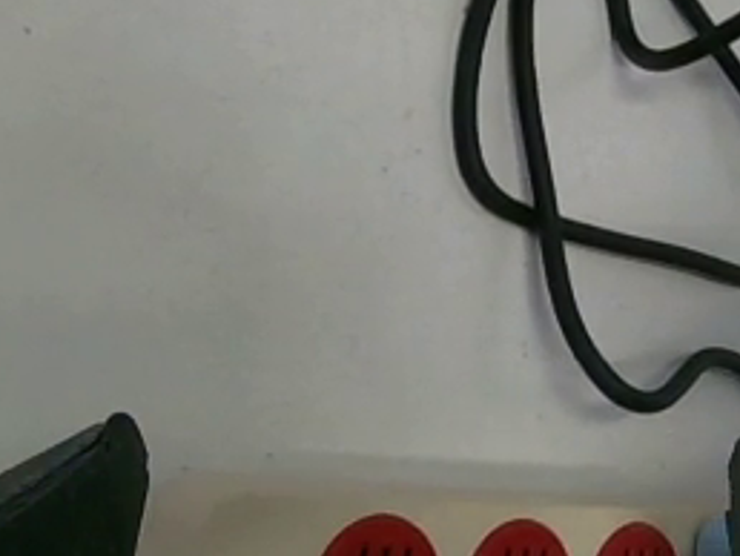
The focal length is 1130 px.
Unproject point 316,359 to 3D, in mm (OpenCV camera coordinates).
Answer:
(-13, 22, 297)

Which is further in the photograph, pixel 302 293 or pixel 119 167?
pixel 302 293

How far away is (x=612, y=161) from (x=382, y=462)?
13.5 centimetres

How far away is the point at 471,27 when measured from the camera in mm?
335

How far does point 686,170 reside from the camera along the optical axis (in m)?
0.394

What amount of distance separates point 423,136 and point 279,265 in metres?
0.062

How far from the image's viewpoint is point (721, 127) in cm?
40.9

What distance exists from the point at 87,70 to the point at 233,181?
44mm

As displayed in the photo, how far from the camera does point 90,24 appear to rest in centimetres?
26.9

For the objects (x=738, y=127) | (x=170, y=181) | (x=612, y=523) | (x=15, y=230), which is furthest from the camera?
(x=738, y=127)

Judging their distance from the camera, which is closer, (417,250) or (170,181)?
(170,181)

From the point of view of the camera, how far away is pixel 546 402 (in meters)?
0.345

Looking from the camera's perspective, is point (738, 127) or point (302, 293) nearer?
point (302, 293)

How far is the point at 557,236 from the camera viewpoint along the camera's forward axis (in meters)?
0.338

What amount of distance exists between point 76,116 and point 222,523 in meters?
0.098

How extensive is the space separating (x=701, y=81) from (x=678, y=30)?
21mm

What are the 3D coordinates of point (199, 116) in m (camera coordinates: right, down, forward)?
(-0.041, -0.040, 0.284)

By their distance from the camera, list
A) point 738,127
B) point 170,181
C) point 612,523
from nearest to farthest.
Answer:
point 170,181
point 612,523
point 738,127

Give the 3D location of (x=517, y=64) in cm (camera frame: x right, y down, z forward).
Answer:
(4.5, -6.5, 34.3)

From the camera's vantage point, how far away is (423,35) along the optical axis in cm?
32.8

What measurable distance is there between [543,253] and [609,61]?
80mm

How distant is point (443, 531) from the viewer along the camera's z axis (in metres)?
0.281

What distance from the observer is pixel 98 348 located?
0.863ft
